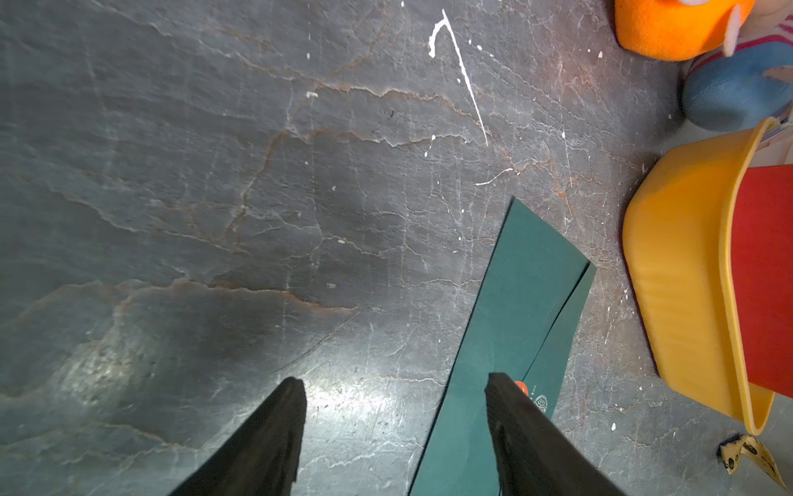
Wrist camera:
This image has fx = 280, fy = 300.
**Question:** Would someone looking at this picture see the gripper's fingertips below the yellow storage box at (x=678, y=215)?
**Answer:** Yes.

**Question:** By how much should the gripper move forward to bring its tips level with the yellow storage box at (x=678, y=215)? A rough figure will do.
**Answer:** That'd be 5 in.

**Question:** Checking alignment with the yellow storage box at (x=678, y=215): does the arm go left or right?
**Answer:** Right, no doubt.

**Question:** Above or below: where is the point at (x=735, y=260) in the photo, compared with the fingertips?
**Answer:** The point at (x=735, y=260) appears above the fingertips in the photo.

